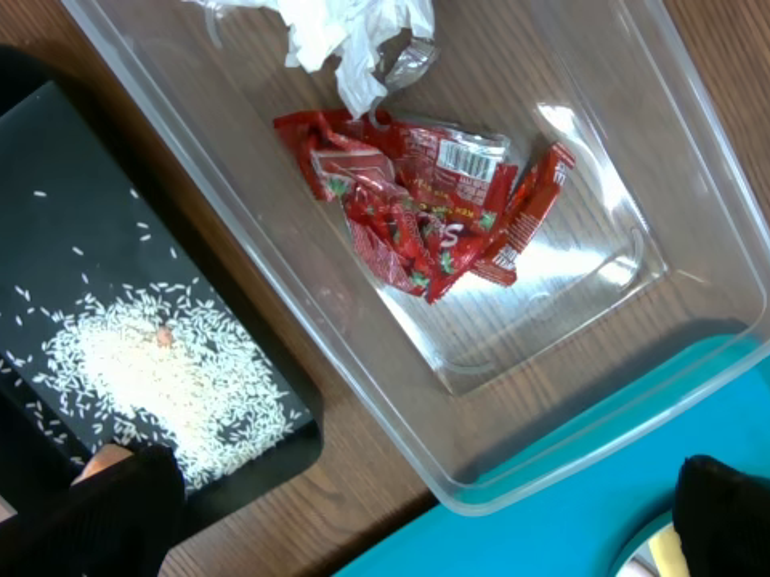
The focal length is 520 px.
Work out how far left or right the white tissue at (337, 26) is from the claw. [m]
0.042 m to the left.
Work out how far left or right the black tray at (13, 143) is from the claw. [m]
0.235 m to the left.
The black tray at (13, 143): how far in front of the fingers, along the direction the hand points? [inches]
8.9 in.
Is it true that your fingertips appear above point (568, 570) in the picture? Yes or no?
Yes.
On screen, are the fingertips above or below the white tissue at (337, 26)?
Below.
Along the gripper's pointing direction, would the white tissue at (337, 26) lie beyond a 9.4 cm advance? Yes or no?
Yes.
